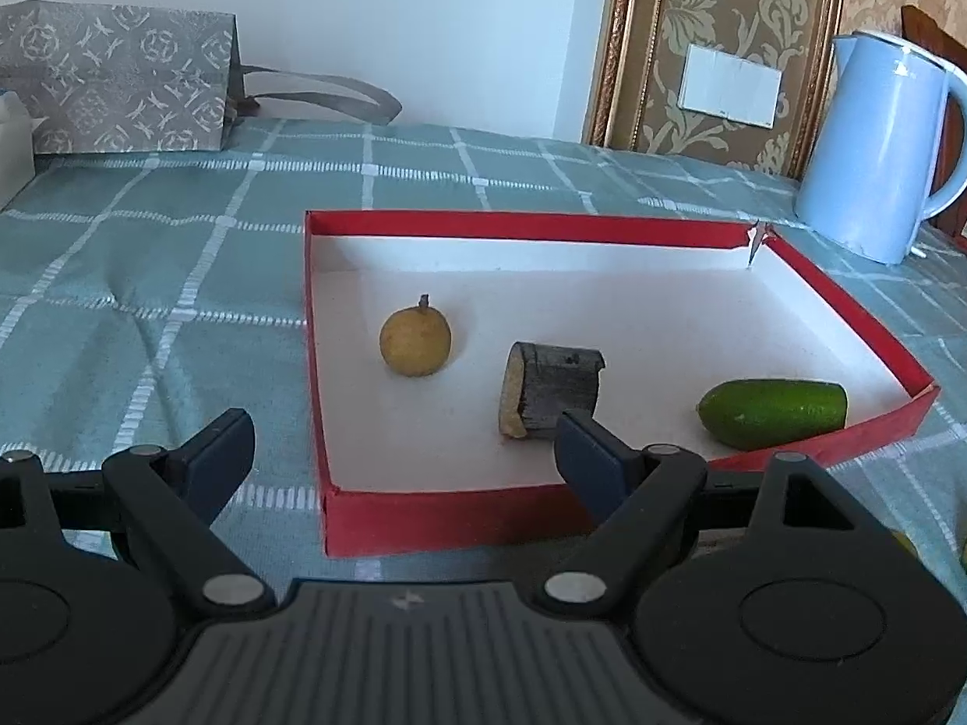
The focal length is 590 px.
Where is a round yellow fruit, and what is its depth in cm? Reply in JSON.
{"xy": [413, 337], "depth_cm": 23.5}
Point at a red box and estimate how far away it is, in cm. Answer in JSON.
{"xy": [682, 305], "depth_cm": 32.1}
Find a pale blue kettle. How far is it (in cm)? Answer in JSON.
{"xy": [863, 193], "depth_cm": 45.9}
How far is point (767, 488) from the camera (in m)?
0.076
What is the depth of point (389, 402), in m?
0.229
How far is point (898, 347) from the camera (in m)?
0.243
